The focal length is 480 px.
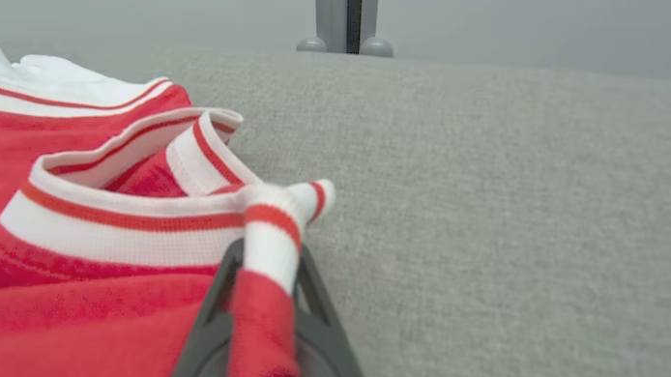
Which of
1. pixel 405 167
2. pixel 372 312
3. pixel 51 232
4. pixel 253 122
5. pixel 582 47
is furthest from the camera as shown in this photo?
pixel 582 47

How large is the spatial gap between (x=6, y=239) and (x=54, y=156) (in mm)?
32

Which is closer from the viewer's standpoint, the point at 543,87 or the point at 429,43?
the point at 543,87

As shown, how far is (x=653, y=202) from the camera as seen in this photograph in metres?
0.182

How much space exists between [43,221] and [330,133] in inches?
5.02

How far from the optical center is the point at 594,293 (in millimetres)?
148

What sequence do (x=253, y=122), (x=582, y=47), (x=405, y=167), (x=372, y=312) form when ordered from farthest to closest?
(x=582, y=47) > (x=253, y=122) > (x=405, y=167) > (x=372, y=312)

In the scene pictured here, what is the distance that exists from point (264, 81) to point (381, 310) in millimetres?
160

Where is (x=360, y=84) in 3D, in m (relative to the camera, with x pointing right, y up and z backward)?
(0.012, 0.054, -0.256)

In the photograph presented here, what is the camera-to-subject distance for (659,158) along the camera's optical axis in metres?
0.206

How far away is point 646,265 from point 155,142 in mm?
164

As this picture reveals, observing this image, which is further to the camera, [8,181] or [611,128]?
[611,128]

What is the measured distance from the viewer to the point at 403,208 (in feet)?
0.579

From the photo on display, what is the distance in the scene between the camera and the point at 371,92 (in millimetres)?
250

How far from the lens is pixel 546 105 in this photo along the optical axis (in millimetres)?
240

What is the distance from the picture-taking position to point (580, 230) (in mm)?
170

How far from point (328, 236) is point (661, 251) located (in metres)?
0.107

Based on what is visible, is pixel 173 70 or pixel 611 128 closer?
pixel 611 128

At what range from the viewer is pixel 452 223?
0.170 meters

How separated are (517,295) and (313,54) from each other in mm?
195

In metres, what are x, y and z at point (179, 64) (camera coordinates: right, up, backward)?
(-0.093, 0.074, -0.279)

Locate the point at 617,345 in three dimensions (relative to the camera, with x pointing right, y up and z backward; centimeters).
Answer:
(7.6, -4.3, -13.5)

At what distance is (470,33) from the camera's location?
568 millimetres
